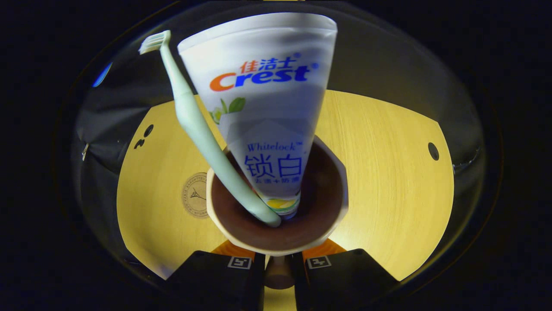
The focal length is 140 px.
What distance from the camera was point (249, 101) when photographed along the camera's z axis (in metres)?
0.041

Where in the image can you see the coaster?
(196,194)

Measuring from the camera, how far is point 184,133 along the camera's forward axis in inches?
10.64

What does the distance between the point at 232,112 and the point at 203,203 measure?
22.0 centimetres

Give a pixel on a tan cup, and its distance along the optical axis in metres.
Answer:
(276, 241), 0.077 metres

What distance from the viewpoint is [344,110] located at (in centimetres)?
24.3

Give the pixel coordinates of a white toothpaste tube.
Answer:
[267,99]

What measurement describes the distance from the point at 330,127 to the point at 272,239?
0.223 m

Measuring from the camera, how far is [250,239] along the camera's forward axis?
7.4cm

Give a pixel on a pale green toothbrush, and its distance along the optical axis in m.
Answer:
[194, 120], 0.054 m

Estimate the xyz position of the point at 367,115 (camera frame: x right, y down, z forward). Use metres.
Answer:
(0.192, -0.103, 0.233)

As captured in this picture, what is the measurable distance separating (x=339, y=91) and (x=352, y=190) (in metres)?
0.236

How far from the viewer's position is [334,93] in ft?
0.855

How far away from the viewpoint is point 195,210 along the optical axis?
19.8cm

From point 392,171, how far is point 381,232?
0.125m

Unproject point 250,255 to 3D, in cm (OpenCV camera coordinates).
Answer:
(-1.7, 7.2, 6.9)

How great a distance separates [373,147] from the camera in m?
0.206

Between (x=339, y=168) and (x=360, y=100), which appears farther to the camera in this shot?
(x=360, y=100)

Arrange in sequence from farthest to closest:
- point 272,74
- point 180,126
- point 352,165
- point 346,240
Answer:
point 180,126 > point 352,165 > point 346,240 > point 272,74

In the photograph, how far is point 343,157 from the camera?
207mm

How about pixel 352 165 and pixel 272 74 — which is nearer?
pixel 272 74
